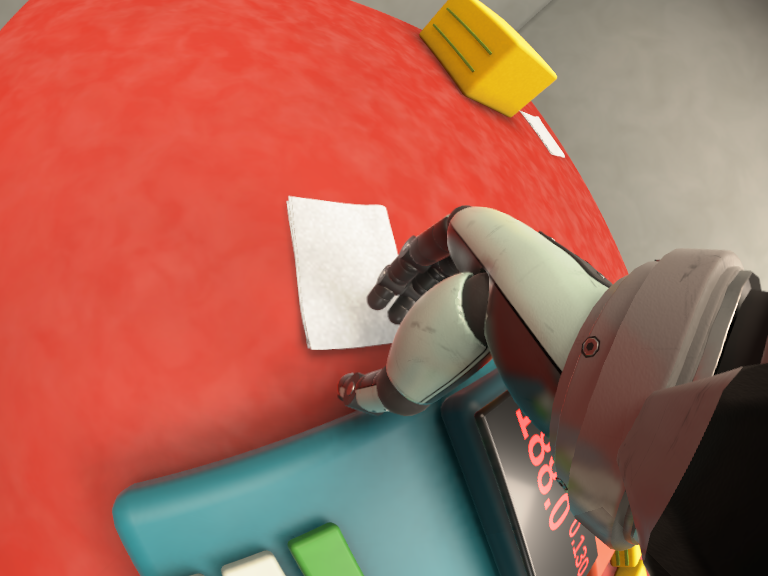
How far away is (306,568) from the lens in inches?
4.05

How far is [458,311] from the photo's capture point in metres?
0.088

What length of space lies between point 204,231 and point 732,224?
253.5 cm

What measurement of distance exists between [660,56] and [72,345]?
289.9 centimetres

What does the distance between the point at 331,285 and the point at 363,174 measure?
127mm

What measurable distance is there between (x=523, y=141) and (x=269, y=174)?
60.4 cm

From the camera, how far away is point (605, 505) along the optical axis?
0.034 meters

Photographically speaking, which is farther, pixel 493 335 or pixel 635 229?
pixel 635 229

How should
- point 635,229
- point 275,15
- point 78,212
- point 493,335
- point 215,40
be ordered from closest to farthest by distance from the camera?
point 493,335 < point 78,212 < point 215,40 < point 275,15 < point 635,229

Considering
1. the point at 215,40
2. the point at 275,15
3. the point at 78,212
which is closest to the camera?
the point at 78,212

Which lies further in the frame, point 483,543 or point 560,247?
point 483,543

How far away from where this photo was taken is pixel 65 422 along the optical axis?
104 millimetres

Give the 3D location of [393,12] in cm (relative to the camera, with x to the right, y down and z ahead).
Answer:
(6.8, -197.2, 173.0)

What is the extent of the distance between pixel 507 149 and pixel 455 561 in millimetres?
610

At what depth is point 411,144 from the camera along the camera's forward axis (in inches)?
14.25

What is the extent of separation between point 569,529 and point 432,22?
2.803 ft

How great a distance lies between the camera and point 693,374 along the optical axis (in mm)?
28

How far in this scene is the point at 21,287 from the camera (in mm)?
107

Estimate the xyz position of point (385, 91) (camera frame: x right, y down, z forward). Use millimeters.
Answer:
(2, -269, 387)

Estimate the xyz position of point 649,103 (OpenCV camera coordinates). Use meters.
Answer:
(1.834, -1.275, 1.440)

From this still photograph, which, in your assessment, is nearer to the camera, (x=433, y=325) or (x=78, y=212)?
(x=433, y=325)

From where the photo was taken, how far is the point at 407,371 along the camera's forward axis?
0.101 m

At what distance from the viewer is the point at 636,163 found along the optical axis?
1.646m
